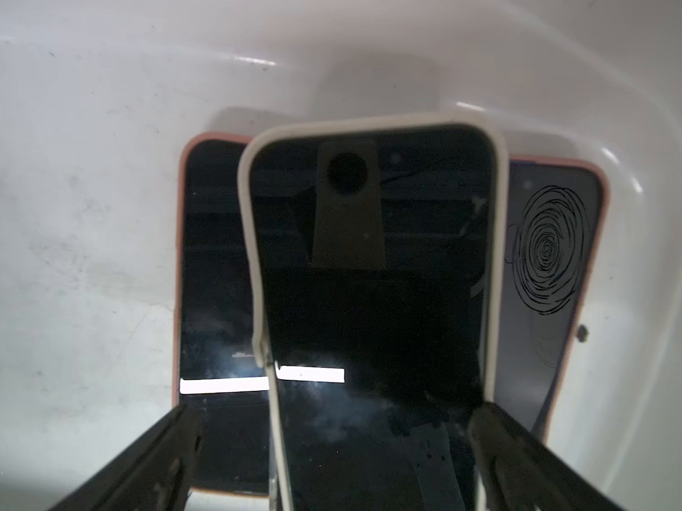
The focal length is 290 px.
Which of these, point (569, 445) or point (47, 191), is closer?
point (47, 191)

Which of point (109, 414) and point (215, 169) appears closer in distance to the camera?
point (215, 169)

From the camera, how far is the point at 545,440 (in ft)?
0.43

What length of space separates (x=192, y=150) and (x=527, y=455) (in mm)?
133

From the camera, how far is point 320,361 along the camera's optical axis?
0.10 meters

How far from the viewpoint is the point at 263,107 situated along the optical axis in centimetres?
10.7

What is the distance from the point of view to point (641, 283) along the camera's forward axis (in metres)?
0.12

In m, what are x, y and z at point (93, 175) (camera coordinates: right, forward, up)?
(-0.098, 0.112, 0.030)

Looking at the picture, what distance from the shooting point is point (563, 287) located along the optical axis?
0.376ft

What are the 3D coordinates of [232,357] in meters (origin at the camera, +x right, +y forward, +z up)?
(-0.046, 0.120, -0.040)

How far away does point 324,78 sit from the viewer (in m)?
0.10

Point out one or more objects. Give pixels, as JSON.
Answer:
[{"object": "cream-cased phone", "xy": [369, 265]}]

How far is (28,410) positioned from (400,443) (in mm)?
174

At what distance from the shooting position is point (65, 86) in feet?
0.34

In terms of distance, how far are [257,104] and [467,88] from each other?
7.8cm

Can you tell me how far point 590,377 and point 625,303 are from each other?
35 mm

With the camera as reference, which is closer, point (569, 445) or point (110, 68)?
point (110, 68)

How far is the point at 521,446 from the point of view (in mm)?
75
